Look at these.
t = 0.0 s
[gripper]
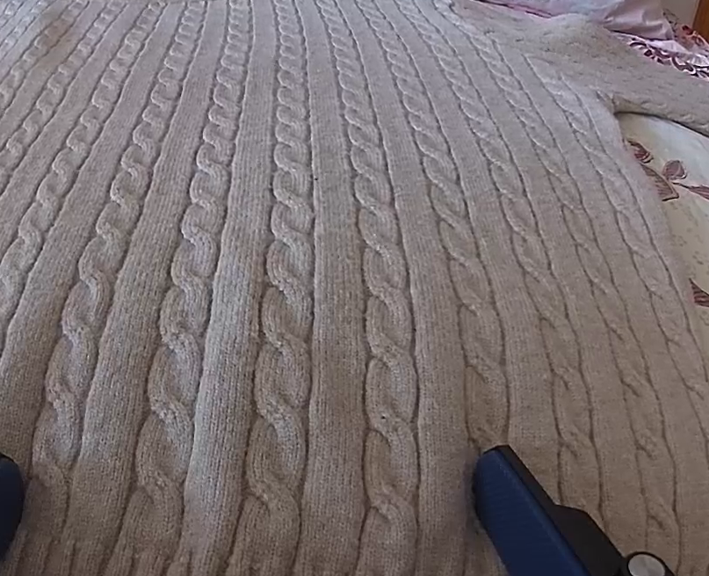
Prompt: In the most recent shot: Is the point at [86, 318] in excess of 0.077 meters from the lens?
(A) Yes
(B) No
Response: (A) Yes

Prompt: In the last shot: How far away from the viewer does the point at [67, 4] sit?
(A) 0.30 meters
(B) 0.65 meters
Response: (A) 0.30 meters

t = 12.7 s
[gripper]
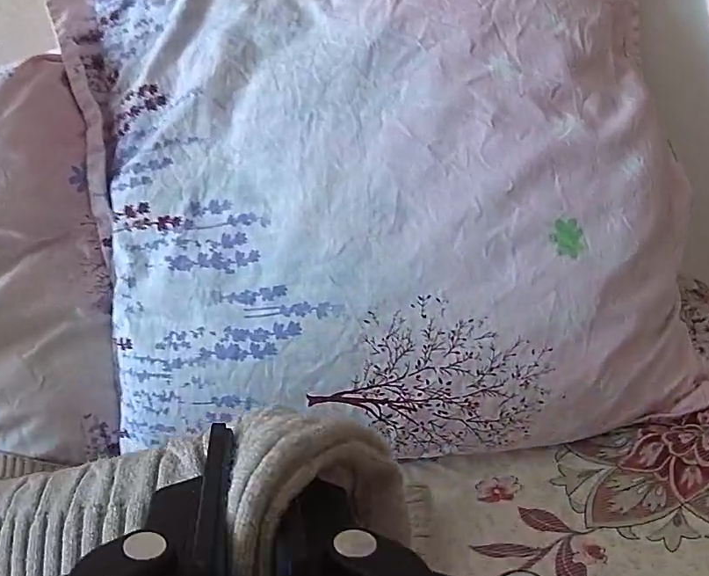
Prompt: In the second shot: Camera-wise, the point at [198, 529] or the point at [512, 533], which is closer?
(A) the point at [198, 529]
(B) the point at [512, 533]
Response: (A) the point at [198, 529]

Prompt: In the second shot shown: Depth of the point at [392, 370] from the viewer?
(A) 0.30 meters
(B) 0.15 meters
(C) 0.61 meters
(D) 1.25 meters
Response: (A) 0.30 meters

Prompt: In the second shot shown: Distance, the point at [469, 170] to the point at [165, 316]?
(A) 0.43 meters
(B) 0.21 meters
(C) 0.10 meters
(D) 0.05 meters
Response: (B) 0.21 meters

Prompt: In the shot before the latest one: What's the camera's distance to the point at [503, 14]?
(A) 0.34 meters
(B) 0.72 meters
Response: (A) 0.34 meters

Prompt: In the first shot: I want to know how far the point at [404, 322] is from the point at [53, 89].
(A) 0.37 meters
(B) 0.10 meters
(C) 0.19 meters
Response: (C) 0.19 meters

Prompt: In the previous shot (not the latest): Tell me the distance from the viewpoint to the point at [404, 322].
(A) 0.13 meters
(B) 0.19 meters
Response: (A) 0.13 meters

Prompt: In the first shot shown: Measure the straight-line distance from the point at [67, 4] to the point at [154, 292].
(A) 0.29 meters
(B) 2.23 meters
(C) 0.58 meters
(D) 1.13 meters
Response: (A) 0.29 meters

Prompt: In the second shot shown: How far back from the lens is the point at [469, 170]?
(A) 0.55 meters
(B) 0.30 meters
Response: (B) 0.30 meters

